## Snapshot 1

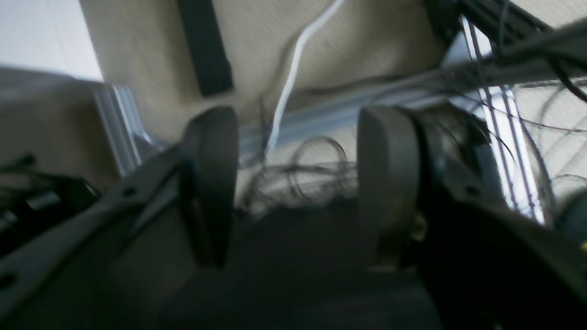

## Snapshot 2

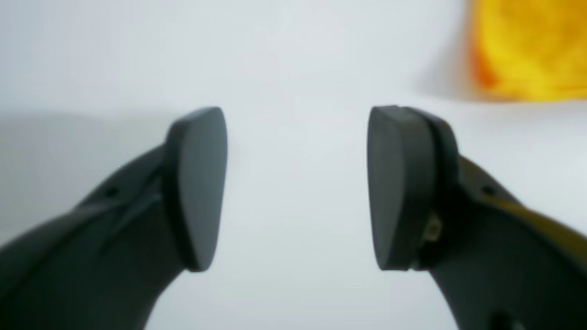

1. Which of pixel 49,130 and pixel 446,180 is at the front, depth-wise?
Pixel 446,180 is closest.
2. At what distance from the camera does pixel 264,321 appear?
That's 162 mm.
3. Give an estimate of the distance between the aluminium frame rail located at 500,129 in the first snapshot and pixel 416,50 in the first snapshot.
Approximately 242 mm.
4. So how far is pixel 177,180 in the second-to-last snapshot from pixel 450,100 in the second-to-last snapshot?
approx 810 mm
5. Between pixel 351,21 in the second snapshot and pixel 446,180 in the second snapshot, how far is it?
Best guess: 103 mm.
